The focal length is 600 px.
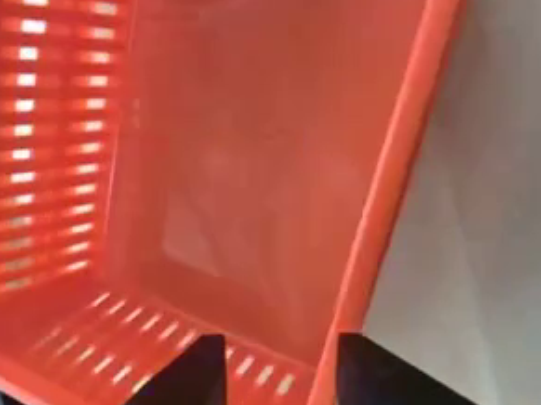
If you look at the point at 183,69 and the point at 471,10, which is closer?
the point at 471,10

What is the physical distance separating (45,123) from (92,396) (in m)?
0.083

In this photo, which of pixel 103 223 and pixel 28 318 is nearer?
pixel 28 318

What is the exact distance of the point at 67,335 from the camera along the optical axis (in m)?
0.189

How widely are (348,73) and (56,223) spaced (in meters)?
0.104

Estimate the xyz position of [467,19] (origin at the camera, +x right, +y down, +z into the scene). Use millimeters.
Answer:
(50, -46, 162)

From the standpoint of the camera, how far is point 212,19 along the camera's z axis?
0.189 m

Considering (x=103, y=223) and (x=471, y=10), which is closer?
(x=471, y=10)

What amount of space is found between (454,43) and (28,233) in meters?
0.135

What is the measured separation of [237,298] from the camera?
0.661ft

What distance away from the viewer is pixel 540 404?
0.170 metres

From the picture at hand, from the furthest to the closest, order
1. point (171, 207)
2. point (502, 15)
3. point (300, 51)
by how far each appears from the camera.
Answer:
point (171, 207)
point (300, 51)
point (502, 15)

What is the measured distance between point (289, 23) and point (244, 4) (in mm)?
15

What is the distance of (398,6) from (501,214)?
0.062 metres

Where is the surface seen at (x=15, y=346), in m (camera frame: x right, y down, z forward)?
(-0.079, 0.045, 0.179)

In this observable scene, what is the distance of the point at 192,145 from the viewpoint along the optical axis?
0.654 feet

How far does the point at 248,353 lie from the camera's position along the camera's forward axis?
197 mm

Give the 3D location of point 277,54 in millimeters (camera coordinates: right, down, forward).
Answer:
(2, -43, 183)

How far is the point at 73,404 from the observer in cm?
16.2

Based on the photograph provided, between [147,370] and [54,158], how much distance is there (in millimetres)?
73

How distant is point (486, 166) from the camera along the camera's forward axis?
166mm

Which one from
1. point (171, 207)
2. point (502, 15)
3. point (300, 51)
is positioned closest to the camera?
point (502, 15)

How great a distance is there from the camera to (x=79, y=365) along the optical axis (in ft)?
0.583
